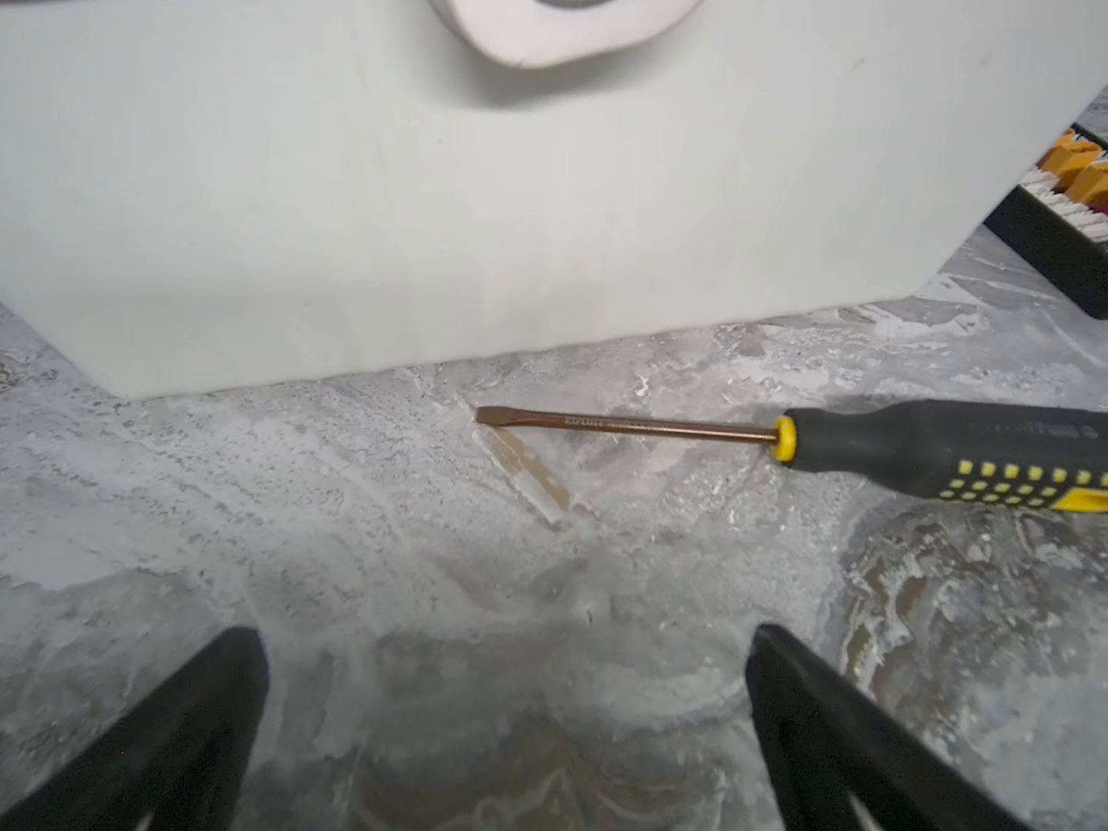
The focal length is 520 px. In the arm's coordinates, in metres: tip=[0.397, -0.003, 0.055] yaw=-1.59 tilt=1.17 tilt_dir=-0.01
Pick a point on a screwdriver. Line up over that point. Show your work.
Screwdriver: at (940, 449)
Spot straight below the gripper: (511, 714)
Error right in the image ≈ 0.122 m
Error up in the image ≈ 0.056 m
Image right, in the arm's axes = (cos(yaw), sin(yaw)) = (cos(-1.59), sin(-1.59)) = (-0.019, -1.000)
Image up, in the arm's axes = (-sin(yaw), cos(yaw)) = (1.000, -0.019)
Move = error right · image right + error up · image up = 0.122 · (-0.019, -1.000) + 0.056 · (1.000, -0.019) = (0.054, -0.123) m
Goal = tip + move = (0.397, -0.003) + (0.054, -0.123) = (0.451, -0.126) m
Length of the move = √(0.054² + (-0.123)²) = 0.134 m
Already lined up (within 0.02 m)? 0.134 ≥ 0.02, so no
